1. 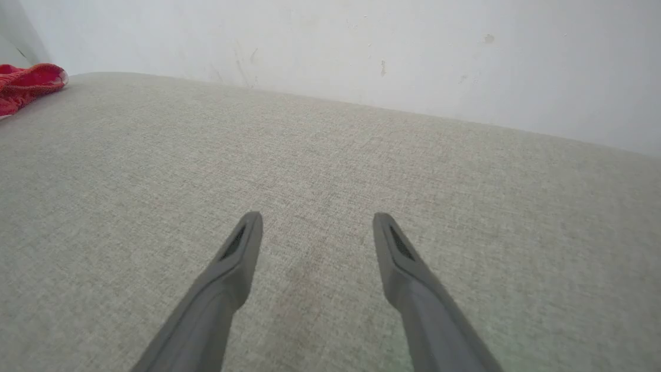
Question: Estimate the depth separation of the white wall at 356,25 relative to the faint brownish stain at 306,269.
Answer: 292 mm.

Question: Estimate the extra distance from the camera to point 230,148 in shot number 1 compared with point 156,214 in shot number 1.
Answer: 58 mm.

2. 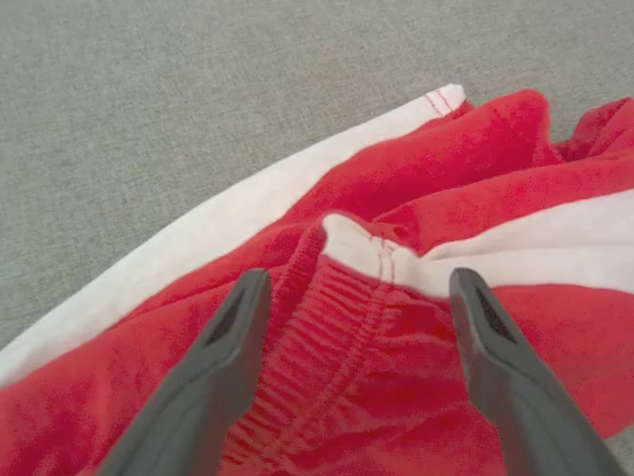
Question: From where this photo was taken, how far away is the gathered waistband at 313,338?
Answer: 113 mm.

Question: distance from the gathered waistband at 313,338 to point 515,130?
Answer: 106 mm.

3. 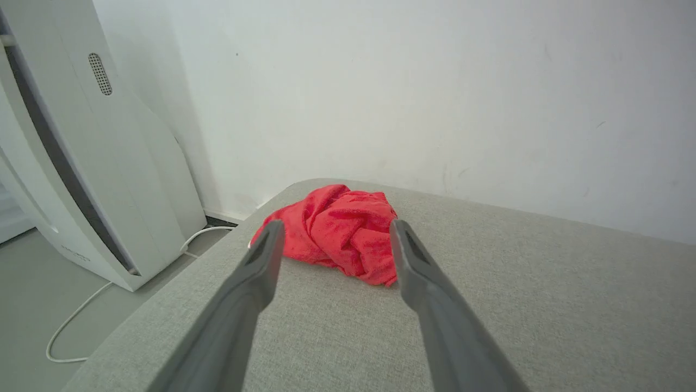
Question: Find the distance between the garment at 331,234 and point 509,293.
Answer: 190 mm.

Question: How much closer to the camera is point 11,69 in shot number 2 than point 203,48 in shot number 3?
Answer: 484 mm.

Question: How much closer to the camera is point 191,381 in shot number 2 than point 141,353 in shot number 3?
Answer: 169 mm.

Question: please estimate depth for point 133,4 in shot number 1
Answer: 563 mm.

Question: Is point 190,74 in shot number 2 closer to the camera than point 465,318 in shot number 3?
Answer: Nope.

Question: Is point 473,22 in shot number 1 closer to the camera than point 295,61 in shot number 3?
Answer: Yep.

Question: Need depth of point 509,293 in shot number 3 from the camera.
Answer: 265 mm.

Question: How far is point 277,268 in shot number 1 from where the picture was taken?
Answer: 114 mm.

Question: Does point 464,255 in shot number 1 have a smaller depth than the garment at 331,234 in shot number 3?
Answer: Yep.

